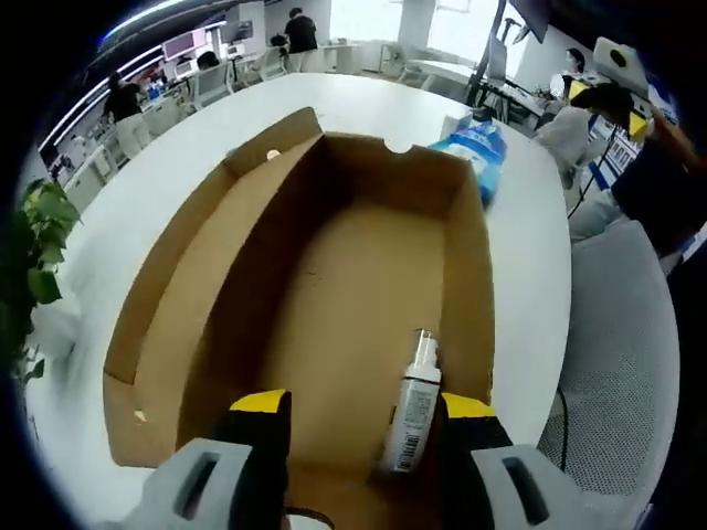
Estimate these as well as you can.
The actual distance between the white round table @ (x=530, y=287) and point (x=527, y=340) is close to 7.1 centimetres.
In the depth comparison of point (x=407, y=207) and point (x=389, y=281), the closer one is point (x=389, y=281).
The white round table @ (x=530, y=287) has a depth from the camera of 23.3 centimetres.
From the lens, point (x=312, y=125) is about 19.3 centimetres away.
The depth of point (x=527, y=340) is 20.2 centimetres.
